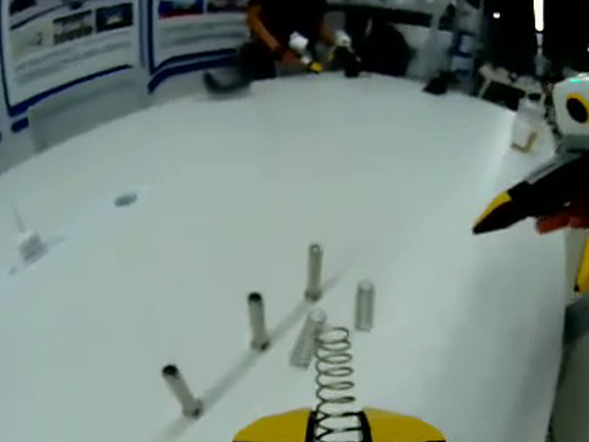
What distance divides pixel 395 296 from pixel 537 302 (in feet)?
0.577

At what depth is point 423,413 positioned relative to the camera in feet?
0.657

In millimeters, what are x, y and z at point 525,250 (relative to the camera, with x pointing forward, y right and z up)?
(367, 316, -33)

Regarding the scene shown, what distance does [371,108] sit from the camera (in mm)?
936

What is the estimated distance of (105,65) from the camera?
5.451 feet

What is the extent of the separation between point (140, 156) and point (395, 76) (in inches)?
81.92

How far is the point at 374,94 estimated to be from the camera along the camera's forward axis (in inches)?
44.72

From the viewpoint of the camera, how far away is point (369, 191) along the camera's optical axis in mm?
481

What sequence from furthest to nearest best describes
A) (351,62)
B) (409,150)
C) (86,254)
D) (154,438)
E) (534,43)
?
(534,43), (351,62), (409,150), (86,254), (154,438)

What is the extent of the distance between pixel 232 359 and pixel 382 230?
0.244 metres

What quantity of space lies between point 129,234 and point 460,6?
3465mm

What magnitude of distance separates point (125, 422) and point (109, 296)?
0.480ft

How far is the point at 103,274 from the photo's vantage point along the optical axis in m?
0.327

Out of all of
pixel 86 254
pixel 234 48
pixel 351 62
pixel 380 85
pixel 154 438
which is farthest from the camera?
pixel 234 48

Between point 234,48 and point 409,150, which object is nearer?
point 409,150

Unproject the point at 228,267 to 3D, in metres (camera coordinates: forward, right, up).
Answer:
(0.340, -0.071, -0.048)

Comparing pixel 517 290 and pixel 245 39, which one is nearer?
pixel 517 290

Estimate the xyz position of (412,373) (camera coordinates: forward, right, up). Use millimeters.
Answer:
(231, 95, -122)

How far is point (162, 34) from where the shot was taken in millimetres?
1868

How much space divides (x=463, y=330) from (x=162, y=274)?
313mm

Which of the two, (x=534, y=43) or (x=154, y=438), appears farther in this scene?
(x=534, y=43)

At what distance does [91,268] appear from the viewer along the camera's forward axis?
335 mm

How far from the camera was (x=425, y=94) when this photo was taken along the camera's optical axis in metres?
1.274
